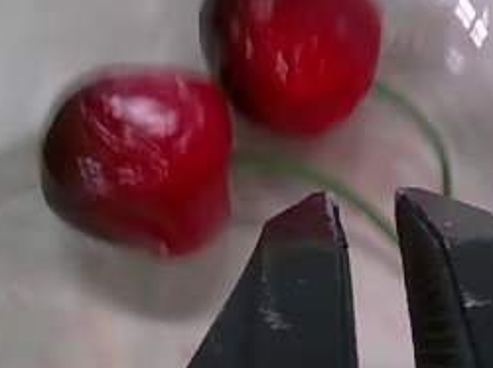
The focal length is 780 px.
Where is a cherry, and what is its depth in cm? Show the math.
Position in the image: (137, 144)
Opposite edges: (42, 157), (227, 163)
Size in the image = √((227 - 42)² + (163 - 157)²) = 185 px
Real size ≈ 2.9 cm
Distance from the camera = focal length × real size / size in the image = 780 × 2.9 / 185 = 12.2 cm
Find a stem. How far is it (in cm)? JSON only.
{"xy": [277, 164], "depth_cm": 14.5}
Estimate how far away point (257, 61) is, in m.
0.13
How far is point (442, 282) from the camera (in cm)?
7.4
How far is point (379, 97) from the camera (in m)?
0.15
